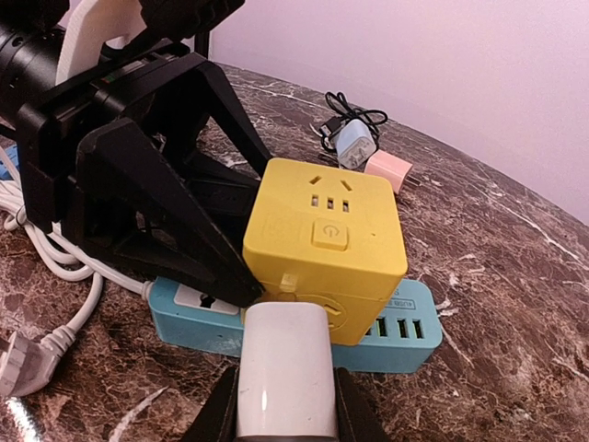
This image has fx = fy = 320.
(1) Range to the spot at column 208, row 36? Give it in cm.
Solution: 74 cm.
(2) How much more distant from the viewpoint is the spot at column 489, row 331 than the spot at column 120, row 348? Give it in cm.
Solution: 4 cm.
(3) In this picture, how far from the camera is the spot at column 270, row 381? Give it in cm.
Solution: 7 cm.
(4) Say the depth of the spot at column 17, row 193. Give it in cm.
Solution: 20 cm.
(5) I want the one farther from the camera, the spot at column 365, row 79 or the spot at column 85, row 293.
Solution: The spot at column 365, row 79.
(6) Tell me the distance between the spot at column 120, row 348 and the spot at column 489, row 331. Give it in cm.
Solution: 25 cm.
